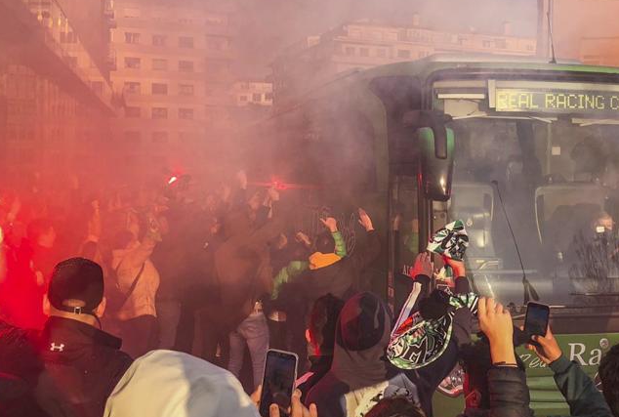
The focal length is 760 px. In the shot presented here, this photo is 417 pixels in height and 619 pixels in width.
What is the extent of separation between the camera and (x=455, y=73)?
5394mm

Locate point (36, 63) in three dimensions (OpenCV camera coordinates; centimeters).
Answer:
(-475, -252, 1335)

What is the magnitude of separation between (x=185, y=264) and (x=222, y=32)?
34.9 meters

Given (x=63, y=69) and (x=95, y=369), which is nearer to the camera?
(x=95, y=369)

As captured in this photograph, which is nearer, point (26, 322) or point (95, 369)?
point (95, 369)

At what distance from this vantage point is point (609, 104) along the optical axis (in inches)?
217

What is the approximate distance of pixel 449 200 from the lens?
16.9 feet

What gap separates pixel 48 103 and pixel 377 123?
12635 mm

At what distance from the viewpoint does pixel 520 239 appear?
5.10 meters

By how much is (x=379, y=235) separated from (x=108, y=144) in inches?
1199

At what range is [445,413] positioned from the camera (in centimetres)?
480

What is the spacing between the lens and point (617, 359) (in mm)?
1998

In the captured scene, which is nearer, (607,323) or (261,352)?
(607,323)

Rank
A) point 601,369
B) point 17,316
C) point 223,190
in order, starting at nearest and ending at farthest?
point 601,369 < point 17,316 < point 223,190

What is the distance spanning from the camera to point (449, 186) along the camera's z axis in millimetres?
4675

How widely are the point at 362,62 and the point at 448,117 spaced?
1084 centimetres

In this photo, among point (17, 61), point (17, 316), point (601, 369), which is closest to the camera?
point (601, 369)

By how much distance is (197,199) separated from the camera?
10.3 metres

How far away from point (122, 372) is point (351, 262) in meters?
3.34

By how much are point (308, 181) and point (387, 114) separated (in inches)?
96.4

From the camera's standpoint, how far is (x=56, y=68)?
47.1 feet

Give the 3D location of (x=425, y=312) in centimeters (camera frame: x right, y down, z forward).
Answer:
(46, 41, 298)

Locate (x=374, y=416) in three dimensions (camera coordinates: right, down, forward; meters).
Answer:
(0.17, 0.53, 1.93)
